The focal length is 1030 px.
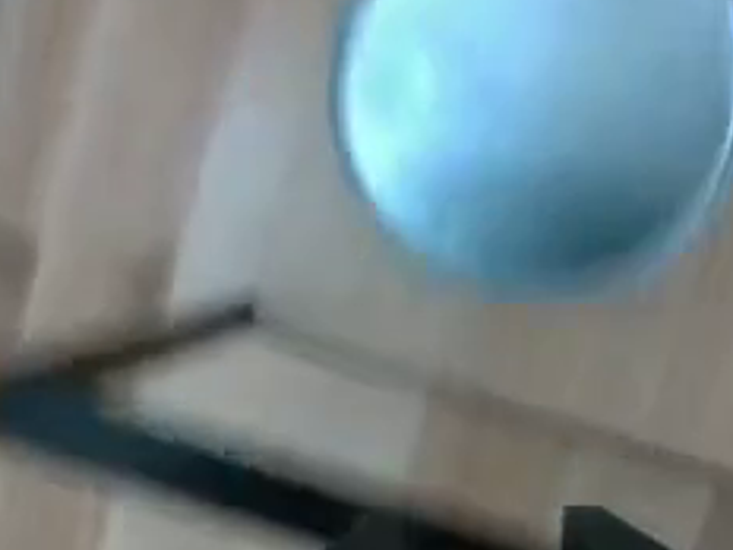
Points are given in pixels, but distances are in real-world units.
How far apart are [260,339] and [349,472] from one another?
50 millimetres

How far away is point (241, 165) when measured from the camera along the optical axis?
0.319 metres

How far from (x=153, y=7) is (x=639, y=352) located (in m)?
0.179

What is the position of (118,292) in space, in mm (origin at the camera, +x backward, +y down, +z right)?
(-326, 6, -78)

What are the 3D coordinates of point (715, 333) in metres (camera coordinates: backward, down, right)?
(-0.256, 0.015, 0.088)

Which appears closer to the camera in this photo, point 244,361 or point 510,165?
point 510,165

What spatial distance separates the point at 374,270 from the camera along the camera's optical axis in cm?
26.7

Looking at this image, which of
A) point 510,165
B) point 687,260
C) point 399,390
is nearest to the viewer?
point 510,165

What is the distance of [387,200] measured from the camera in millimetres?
169

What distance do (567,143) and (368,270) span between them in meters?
0.110

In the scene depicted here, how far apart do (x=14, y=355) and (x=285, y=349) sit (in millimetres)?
90

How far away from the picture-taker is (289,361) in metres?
0.318

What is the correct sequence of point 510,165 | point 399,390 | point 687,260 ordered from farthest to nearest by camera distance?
point 399,390 > point 687,260 > point 510,165

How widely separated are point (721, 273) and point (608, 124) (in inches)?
4.28

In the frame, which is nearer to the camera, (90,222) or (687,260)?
(687,260)

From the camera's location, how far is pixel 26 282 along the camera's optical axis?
1.085 feet

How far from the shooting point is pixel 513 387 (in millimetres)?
263

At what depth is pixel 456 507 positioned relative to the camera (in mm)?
313

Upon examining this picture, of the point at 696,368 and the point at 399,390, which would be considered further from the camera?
the point at 399,390

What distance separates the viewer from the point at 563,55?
163 mm

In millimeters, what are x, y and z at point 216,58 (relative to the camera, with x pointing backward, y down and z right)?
(-319, -65, -45)

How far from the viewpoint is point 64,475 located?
1.089ft
